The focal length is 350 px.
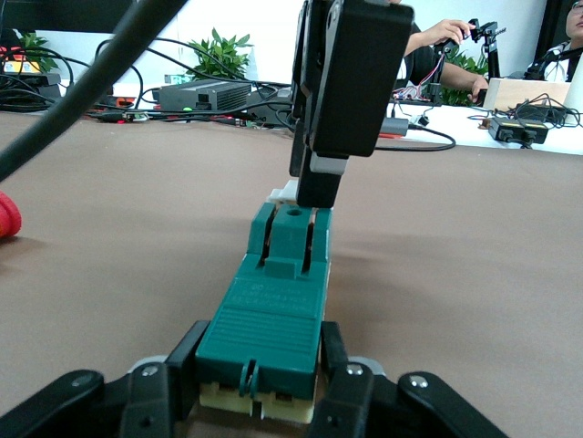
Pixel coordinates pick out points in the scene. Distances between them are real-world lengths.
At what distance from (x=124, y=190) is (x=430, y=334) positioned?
0.295m

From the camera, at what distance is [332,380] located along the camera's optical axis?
11.2 centimetres

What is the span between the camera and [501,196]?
374 mm

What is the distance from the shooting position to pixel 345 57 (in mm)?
149

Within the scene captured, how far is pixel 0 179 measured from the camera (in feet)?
0.436

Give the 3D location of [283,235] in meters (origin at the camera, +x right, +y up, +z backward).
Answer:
(-0.005, -0.006, -0.179)

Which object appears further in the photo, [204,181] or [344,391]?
[204,181]

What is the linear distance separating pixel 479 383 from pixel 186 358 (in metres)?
0.125

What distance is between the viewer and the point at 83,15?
733mm

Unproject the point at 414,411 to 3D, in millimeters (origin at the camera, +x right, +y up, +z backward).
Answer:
(34, -54, -100)

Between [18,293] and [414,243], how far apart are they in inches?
10.11

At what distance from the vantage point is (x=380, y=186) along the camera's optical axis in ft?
1.254

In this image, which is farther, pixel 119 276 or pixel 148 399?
pixel 119 276

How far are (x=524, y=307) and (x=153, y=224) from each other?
25.8 centimetres

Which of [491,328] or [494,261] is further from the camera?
[494,261]

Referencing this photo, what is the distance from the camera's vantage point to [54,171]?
0.377 m

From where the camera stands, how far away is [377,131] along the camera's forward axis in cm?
16.6

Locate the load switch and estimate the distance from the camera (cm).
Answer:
[272,309], 14.7 cm
